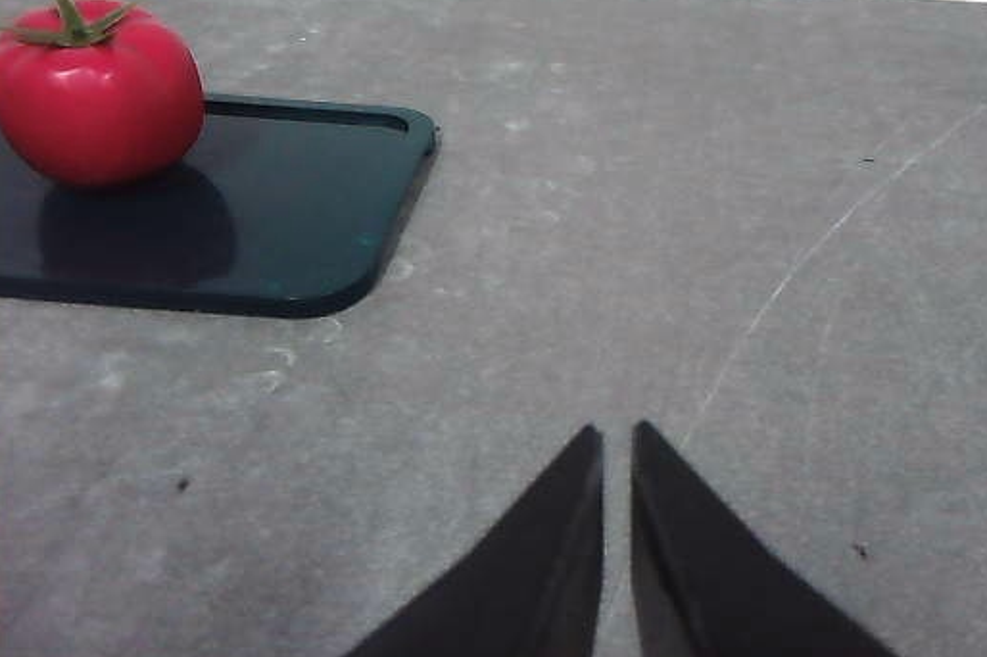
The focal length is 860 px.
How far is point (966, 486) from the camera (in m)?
0.27
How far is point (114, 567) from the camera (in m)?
0.23
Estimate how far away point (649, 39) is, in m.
0.57
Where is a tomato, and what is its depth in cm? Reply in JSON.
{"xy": [95, 95], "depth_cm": 33.1}
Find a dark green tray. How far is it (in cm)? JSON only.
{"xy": [279, 218], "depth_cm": 35.9}
